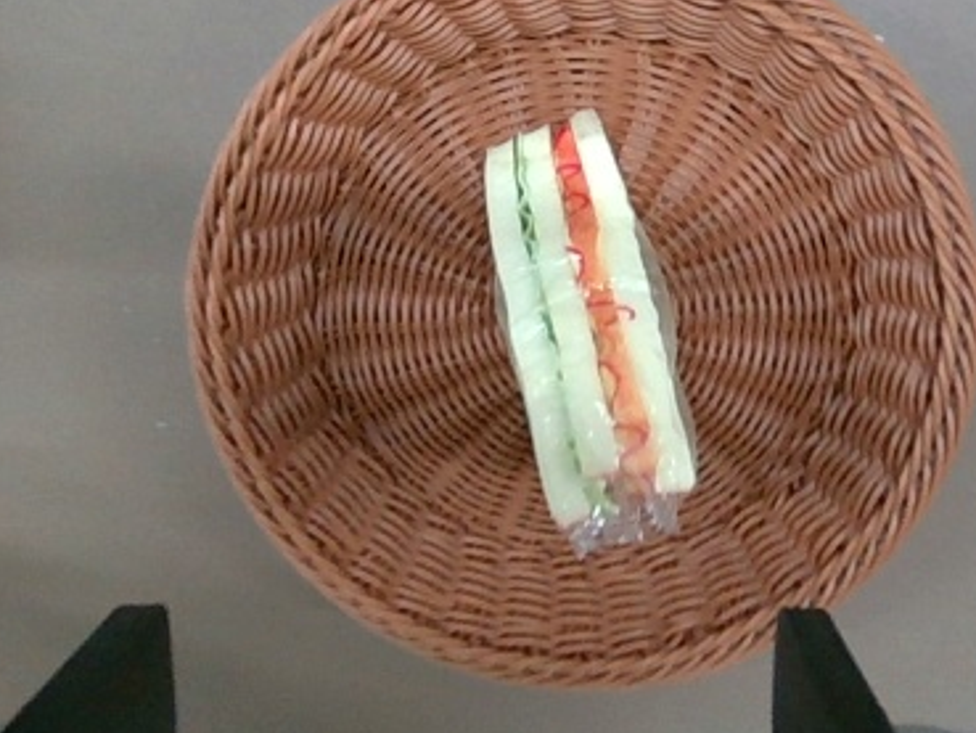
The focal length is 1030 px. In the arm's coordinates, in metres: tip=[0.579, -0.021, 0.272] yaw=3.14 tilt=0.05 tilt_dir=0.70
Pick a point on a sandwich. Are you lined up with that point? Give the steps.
Sandwich: pixel (593, 332)
Spot straight below the gripper: (539, 345)
Error right in the picture ~ 0.018 m
Error up in the picture ~ 0.005 m
Picture right, in the arm's axes = (cos(yaw), sin(yaw)) = (cos(3.14), sin(3.14)) = (-1.000, 0.002)
Picture up, in the arm's axes = (-sin(yaw), cos(yaw)) = (-0.002, -1.000)
Move = error right * picture right + error up * picture up = 0.018 * (-1.000, 0.002) + 0.005 * (-0.002, -1.000) = (-0.018, -0.005) m
Goal = tip + move = (0.579, -0.021) + (-0.018, -0.005) = (0.561, -0.026) m
Length of the move = sqrt((-0.018)**2 + (-0.005)**2) = 0.019 m
Lined up (within 0.02 m)? 0.019 < 0.02, so yes
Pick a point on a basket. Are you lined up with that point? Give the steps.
Basket: pixel (289, 310)
Spot straight below the gripper: (539, 345)
Error right in the picture ~ -0.105 m
Error up in the picture ~ -0.004 m
Picture right, in the arm's axes = (cos(yaw), sin(yaw)) = (cos(3.14), sin(3.14)) = (-1.000, 0.002)
Picture up, in the arm's axes = (-sin(yaw), cos(yaw)) = (-0.002, -1.000)
Move = error right * picture right + error up * picture up = -0.105 * (-1.000, 0.002) + (-0.004) * (-0.002, -1.000) = (0.105, 0.004) m
Goal = tip + move = (0.579, -0.021) + (0.105, 0.004) = (0.684, -0.017) m
Length of the move = sqrt(0.105**2 + 0.004**2) = 0.105 m
Lined up (within 0.02 m)? 0.105 >= 0.02, so no
